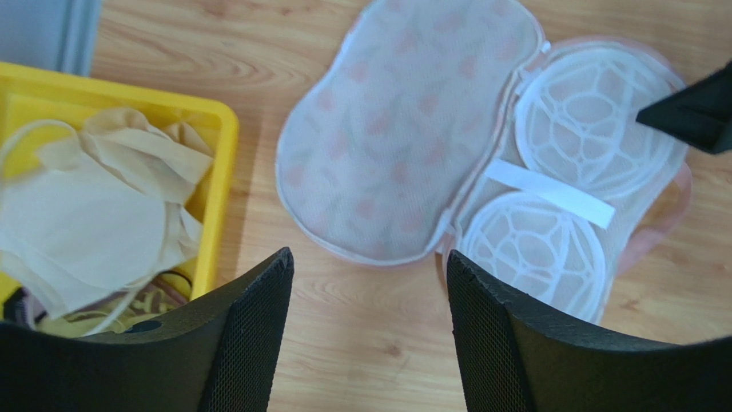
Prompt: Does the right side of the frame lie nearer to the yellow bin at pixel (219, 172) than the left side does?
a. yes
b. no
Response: b

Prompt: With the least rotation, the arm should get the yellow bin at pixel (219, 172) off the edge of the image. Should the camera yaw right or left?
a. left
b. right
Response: b

